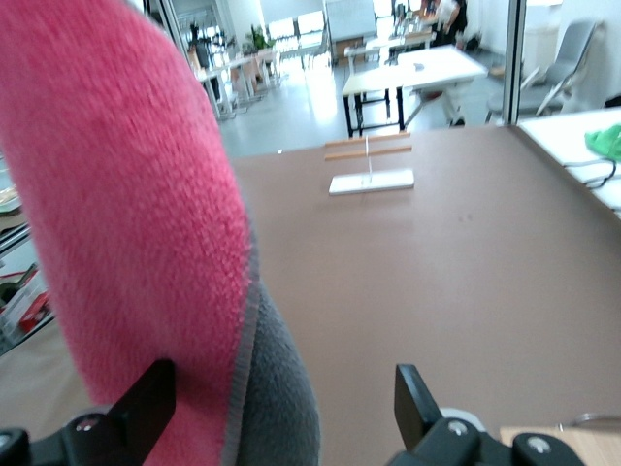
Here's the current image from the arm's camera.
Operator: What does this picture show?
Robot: A robot gripper's view of a brown tabletop, with a pink and grey cloth filling the left side, a small rack with a white base further back, and a bright room with tables and chairs beyond.
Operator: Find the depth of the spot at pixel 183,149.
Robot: approximately 131 millimeters
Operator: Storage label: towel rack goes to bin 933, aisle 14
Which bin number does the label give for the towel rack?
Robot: Bin 933
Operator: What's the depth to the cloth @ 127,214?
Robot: approximately 128 millimeters
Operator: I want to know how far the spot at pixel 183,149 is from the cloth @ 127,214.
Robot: approximately 29 millimeters
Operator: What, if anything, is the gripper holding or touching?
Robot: It seems to be touching a fuzzy cloth
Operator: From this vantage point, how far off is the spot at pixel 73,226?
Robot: approximately 132 millimeters
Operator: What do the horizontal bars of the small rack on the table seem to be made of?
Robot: Wood
